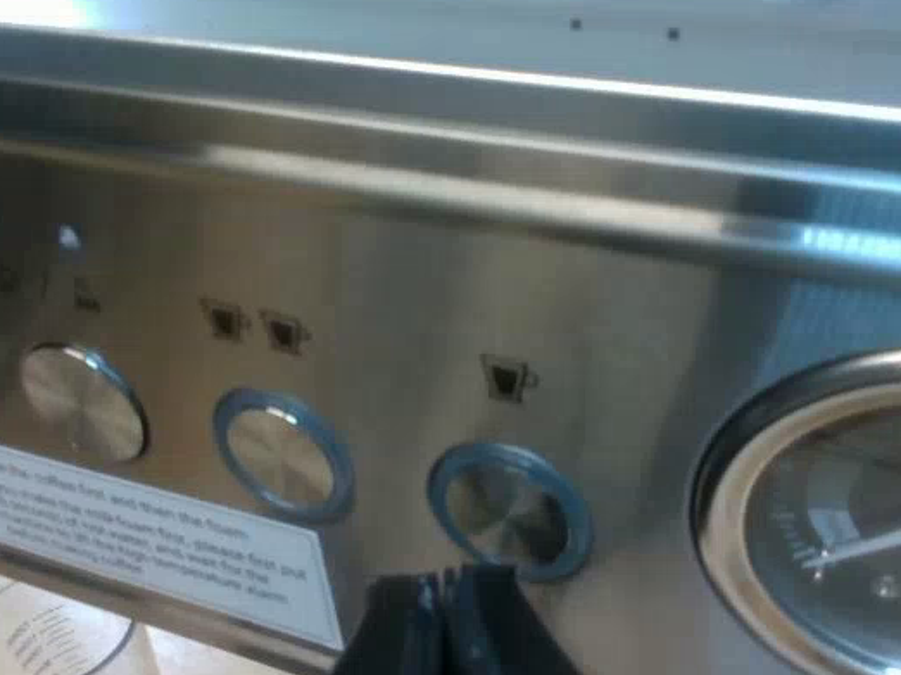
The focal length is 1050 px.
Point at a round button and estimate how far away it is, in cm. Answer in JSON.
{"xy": [75, 389], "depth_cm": 14.0}
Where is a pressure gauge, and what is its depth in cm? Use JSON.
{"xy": [834, 504], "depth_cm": 10.5}
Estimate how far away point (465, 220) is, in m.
0.100
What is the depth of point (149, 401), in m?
0.136
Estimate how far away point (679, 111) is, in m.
0.088
